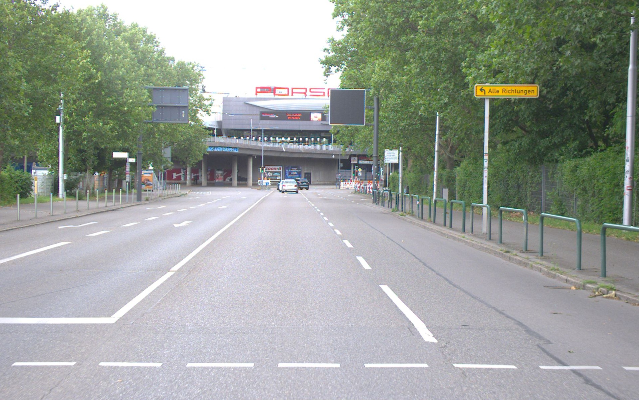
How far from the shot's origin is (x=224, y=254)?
22569 millimetres

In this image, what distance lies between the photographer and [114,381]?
8.52 metres

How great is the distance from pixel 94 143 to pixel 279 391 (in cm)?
6292

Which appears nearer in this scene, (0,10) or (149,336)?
(149,336)

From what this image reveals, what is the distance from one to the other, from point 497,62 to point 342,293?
2449 centimetres

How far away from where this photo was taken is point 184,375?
885cm

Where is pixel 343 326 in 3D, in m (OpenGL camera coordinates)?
(0.27, -1.35, -11.87)

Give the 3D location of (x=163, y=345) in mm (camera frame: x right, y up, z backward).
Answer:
(-1424, -1368, -10541)

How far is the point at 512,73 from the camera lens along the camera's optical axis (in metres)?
39.3

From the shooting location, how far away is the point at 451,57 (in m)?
44.4

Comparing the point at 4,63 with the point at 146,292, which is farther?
the point at 4,63

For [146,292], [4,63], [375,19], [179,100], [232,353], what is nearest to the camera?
[232,353]

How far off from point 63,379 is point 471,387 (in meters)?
3.07

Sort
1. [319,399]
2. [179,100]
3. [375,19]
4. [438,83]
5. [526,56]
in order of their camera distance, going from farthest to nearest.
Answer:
[179,100] → [375,19] → [438,83] → [526,56] → [319,399]

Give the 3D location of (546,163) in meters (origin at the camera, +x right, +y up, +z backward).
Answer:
(9.05, 1.26, -45.09)

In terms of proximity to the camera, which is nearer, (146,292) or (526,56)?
(146,292)

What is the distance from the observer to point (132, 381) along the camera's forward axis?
863 cm

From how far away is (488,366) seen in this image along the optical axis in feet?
31.3

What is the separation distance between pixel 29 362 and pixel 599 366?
4755 mm

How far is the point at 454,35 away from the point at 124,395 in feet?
126

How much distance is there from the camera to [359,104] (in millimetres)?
76318

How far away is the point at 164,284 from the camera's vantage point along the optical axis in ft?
53.8

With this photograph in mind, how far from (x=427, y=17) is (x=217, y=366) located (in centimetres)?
3675
